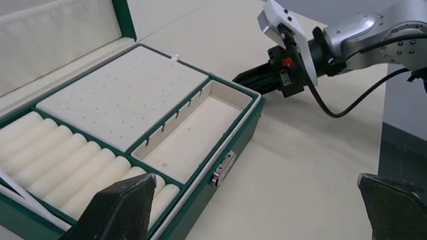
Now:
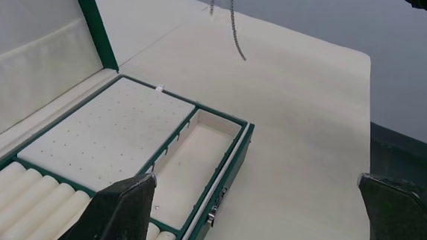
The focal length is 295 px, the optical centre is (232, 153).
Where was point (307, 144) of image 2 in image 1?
[318, 126]
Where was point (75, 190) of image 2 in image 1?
[88, 140]
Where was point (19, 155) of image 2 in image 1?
[38, 105]
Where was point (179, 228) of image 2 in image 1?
[184, 182]
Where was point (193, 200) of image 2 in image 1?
[199, 159]
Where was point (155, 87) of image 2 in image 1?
[171, 57]
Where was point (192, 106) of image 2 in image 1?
[206, 76]
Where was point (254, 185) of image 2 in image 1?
[261, 159]
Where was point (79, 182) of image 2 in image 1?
[92, 134]
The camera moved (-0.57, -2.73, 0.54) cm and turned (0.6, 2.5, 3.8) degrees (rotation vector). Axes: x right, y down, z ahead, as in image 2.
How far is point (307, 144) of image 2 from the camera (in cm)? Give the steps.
Match in image 1: (318, 126)
Lens distortion: small
With the camera's turn undone = (318, 126) rotated by (-0.6, -2.5, -3.8) degrees = (302, 124)
Parallax in y = 124 − 144 = -20 px
Pixels from centre = 124 − 153 = -29 px
Depth = (focal length × move down − pixels from centre × move ahead) / parallax = (295 × (-2.73) − (-29) × 0.54) / (-20) = (-805.35 − (-15.66)) / (-20) = -789.69 / (-20) = 39.5 cm
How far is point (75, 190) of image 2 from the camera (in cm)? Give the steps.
Match in image 1: (88, 140)
Lens distortion: small
With the camera's turn undone = (88, 140) rotated by (-0.6, -2.5, -3.8) degrees = (71, 153)
Parallax in y = 153 − 190 = -37 px
Pixels from centre = 153 − 153 = 0 px
Depth = (focal length × move down − pixels from centre × move ahead) / parallax = (295 × (-2.73) − 0 × 0.54) / (-37) = (-805.35 − 0) / (-37) = -805.35 / (-37) = 21.8 cm
